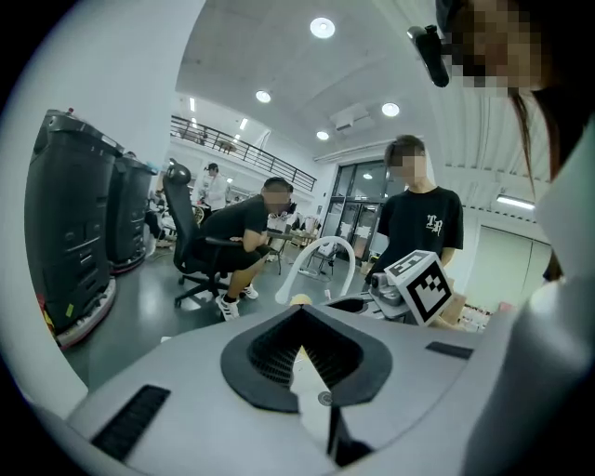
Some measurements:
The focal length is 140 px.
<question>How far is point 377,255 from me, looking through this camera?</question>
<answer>about 455.0 centimetres</answer>
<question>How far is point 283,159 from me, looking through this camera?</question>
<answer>about 590.5 centimetres</answer>
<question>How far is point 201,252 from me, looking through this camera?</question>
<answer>about 83.5 centimetres</answer>
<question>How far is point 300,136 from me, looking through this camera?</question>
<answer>about 569.8 centimetres</answer>
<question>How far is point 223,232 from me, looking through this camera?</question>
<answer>about 86.4 centimetres</answer>
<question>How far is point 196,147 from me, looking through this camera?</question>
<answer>about 388.4 centimetres</answer>
